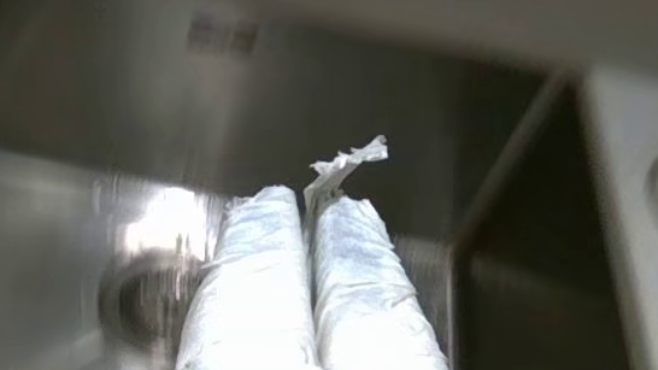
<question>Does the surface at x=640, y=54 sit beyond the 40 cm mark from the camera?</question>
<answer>yes</answer>
